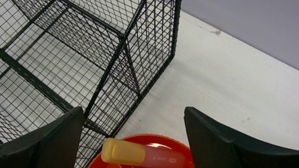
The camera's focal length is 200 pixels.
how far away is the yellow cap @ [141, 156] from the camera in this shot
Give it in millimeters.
around 204 millimeters
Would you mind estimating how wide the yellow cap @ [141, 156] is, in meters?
around 0.022 meters
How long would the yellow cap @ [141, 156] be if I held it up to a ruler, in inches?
around 1.7 inches
